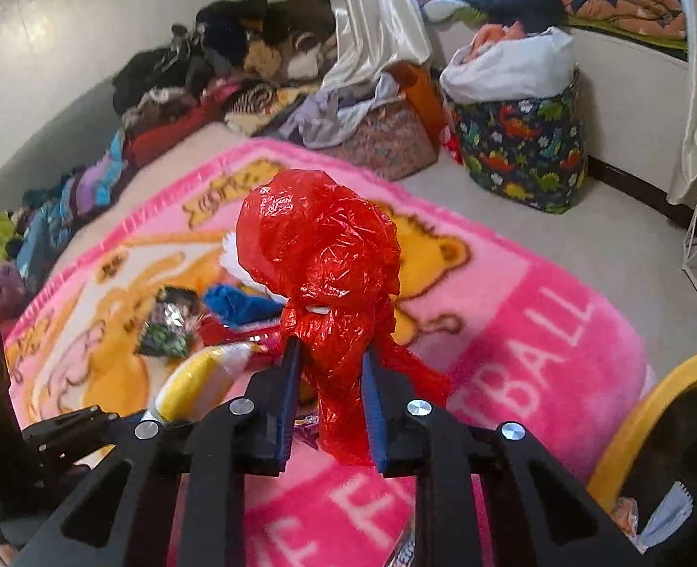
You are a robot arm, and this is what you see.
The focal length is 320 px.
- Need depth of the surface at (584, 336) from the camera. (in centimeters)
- 19.1 centimeters
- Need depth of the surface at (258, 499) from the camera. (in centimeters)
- 17.0 centimeters
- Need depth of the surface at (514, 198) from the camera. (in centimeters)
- 101.2 centimeters
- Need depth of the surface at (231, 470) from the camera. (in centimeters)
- 5.6 centimeters
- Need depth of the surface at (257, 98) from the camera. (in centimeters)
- 132.3 centimeters
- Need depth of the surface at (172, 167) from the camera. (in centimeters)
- 92.7 centimeters
